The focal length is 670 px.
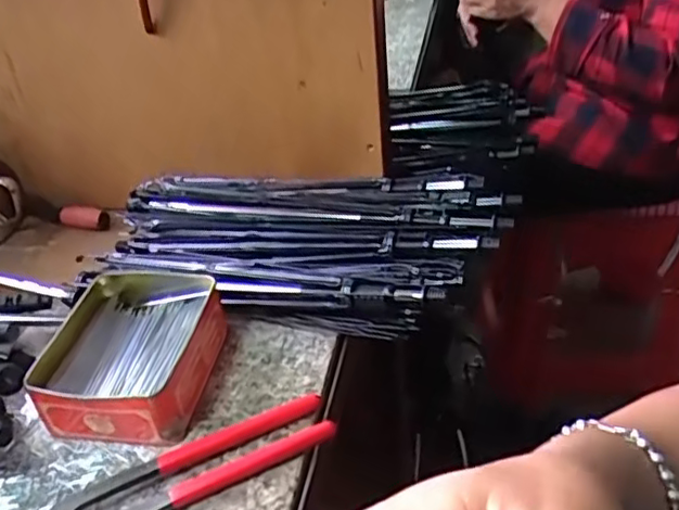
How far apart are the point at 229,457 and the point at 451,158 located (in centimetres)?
35.9

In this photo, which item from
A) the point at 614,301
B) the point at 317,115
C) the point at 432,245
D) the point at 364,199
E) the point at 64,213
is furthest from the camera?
the point at 614,301

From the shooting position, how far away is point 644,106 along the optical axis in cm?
92.0

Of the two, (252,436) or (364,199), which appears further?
(364,199)

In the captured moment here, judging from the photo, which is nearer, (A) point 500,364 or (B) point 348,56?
(B) point 348,56

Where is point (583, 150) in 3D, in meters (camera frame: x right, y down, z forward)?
(0.365, -0.157, 0.999)

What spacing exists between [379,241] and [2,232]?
1.391ft

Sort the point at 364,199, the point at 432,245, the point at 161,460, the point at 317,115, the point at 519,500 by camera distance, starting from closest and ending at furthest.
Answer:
1. the point at 519,500
2. the point at 161,460
3. the point at 432,245
4. the point at 364,199
5. the point at 317,115

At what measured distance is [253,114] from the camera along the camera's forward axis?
0.648 m

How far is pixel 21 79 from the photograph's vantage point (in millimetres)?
644

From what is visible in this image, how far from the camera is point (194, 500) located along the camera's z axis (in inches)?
15.51

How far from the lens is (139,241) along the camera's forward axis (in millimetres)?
616

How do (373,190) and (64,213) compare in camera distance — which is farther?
(64,213)

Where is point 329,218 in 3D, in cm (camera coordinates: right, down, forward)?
(-0.8, -2.9, 53.5)

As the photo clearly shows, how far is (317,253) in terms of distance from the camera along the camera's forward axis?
520mm

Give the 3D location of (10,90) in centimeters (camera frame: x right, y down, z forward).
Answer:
(-32.2, -16.1, 65.2)

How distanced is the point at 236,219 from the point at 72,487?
24.1cm

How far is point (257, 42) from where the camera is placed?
582 millimetres

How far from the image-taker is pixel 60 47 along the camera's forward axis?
2.005 ft

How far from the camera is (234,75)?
61.8 centimetres

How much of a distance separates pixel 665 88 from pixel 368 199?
58.3 cm

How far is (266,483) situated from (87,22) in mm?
429

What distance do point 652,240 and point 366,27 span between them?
0.881 meters
